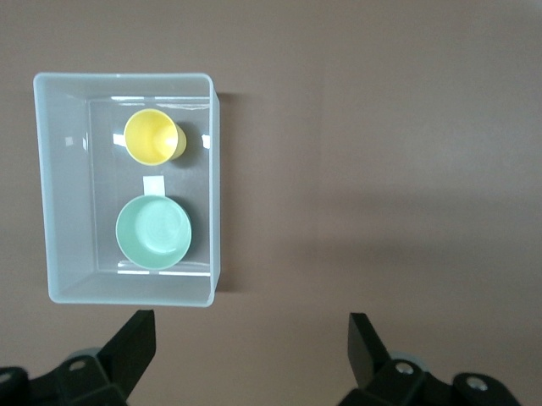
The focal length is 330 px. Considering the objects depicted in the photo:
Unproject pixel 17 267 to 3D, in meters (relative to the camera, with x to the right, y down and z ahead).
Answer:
(-0.449, 0.107, 0.569)

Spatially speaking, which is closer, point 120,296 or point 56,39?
point 120,296

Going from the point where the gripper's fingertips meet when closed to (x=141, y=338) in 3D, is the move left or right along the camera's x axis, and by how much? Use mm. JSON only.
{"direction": "left", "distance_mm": 45}

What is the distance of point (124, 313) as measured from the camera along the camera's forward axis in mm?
577

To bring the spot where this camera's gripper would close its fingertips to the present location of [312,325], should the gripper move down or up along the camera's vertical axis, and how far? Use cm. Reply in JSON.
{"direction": "down", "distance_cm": 14.5}

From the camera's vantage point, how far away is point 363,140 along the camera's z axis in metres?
0.53

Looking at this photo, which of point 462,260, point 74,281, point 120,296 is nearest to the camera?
point 120,296

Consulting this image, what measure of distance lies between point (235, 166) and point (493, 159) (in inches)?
16.69

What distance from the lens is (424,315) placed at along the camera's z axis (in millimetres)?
565

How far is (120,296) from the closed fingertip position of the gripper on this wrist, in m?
0.39

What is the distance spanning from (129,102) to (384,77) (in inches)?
16.33

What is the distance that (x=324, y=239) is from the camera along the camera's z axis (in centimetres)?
55.3

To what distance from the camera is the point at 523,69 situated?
51.7cm

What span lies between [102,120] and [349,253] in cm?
46.7

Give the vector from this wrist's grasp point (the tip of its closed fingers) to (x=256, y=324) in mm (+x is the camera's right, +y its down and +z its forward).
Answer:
(-20, 144, 409)

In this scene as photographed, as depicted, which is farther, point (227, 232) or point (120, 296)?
point (227, 232)

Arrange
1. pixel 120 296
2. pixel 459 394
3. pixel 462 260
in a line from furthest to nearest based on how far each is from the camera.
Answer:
pixel 462 260 > pixel 120 296 > pixel 459 394

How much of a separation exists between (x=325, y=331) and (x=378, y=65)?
452mm

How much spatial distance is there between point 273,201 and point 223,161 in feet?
0.35

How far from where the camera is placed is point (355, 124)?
53.0cm

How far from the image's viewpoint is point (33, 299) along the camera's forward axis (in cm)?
57.6

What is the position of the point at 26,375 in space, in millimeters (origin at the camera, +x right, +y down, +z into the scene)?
(-77, 53, 102)

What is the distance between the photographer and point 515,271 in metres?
0.55

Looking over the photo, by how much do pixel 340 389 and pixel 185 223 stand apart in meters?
0.40

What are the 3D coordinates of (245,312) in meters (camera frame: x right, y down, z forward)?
(-0.050, 0.185, 0.571)

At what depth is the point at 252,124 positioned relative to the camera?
21.06 inches

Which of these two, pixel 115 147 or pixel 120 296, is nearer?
pixel 120 296
